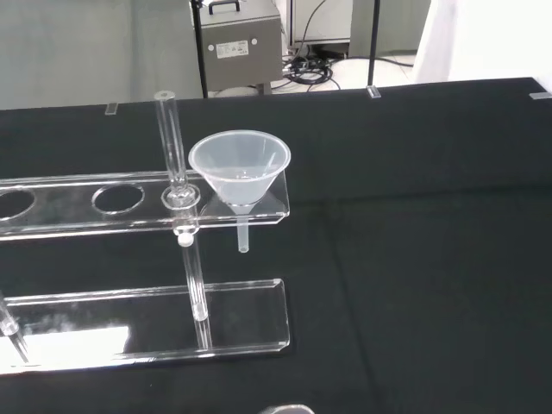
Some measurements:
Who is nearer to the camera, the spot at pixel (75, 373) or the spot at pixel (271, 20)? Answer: spot at pixel (75, 373)
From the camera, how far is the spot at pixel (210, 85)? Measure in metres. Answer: 2.2
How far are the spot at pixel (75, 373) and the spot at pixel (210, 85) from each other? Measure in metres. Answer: 1.8
